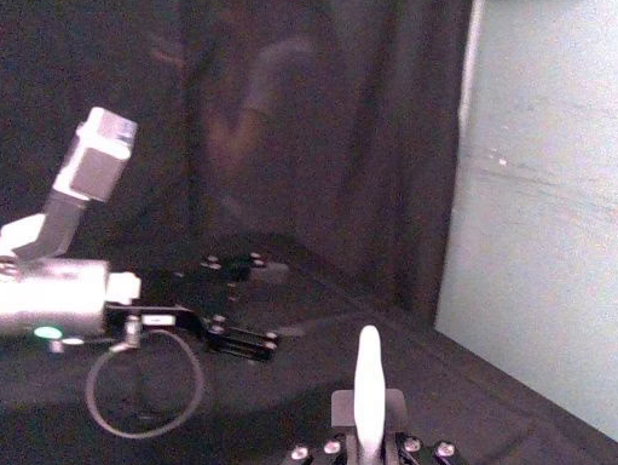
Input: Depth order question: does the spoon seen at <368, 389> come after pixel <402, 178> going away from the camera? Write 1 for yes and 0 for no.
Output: 0
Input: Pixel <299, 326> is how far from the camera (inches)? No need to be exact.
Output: 24 in
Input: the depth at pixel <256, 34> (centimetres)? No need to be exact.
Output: 78 cm
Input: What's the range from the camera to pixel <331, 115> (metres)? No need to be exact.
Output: 0.86 m
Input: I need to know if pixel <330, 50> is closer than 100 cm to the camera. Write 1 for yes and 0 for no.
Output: 1
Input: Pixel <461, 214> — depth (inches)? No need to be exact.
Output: 37 in
